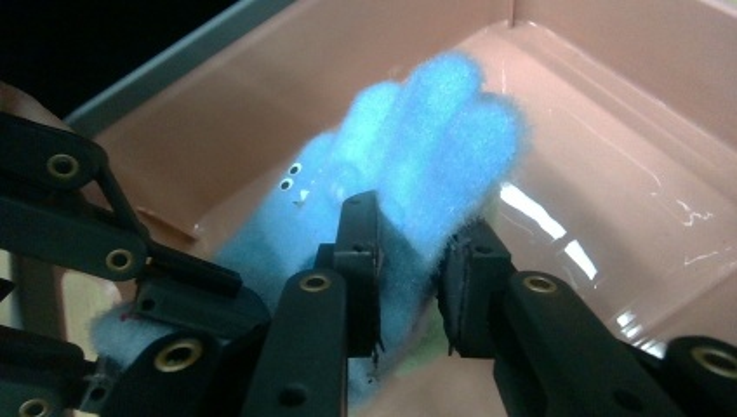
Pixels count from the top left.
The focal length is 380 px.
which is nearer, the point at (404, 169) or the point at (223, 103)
The point at (404, 169)

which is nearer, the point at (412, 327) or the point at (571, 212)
The point at (412, 327)

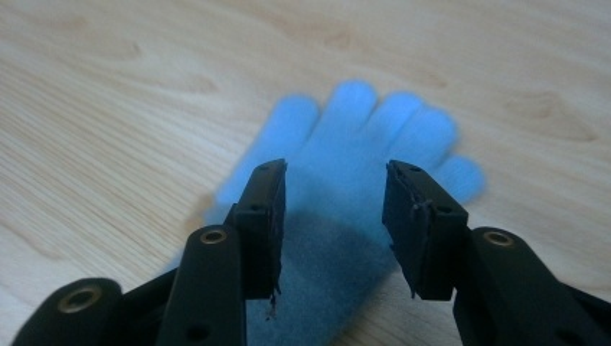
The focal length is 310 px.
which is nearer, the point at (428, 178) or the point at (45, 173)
The point at (428, 178)

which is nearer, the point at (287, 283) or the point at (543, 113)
The point at (287, 283)

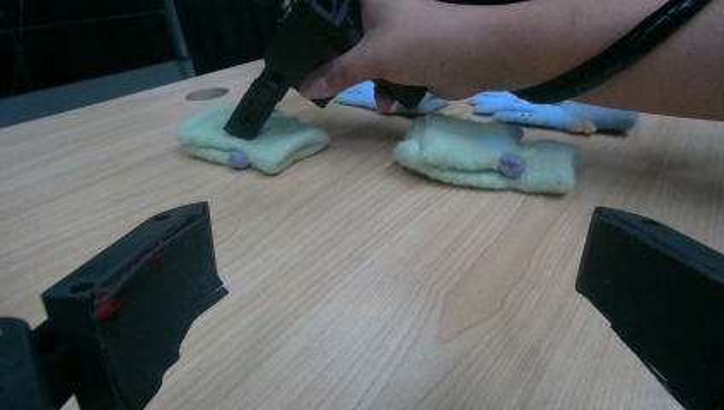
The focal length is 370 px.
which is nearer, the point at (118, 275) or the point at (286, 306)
The point at (118, 275)

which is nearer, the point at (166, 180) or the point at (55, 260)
The point at (55, 260)

